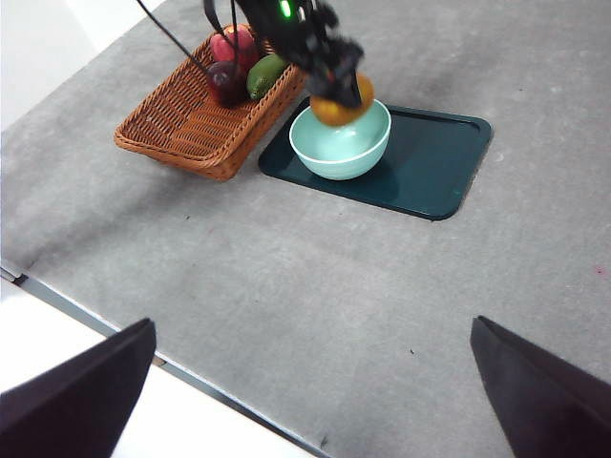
> Would the spot at 44,260 be more than 100 cm from the camera in this shot? Answer yes or no.
No.
> What's the depth of the spot at 286,324 in this frame? Answer in cm.
43.1 cm.
> Tell me the distance from the viewpoint to the spot at 54,172. Answer in cm.
66.9 cm.
